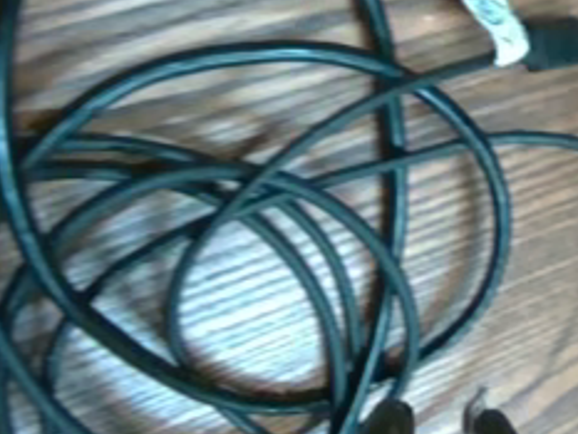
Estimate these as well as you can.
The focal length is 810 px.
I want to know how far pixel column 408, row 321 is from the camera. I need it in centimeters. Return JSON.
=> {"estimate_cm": 20.1}
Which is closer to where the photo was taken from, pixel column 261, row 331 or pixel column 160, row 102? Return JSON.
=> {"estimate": "pixel column 160, row 102"}
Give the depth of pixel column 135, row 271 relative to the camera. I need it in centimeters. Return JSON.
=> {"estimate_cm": 19.6}
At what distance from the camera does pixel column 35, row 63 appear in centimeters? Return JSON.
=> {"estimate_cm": 17.2}
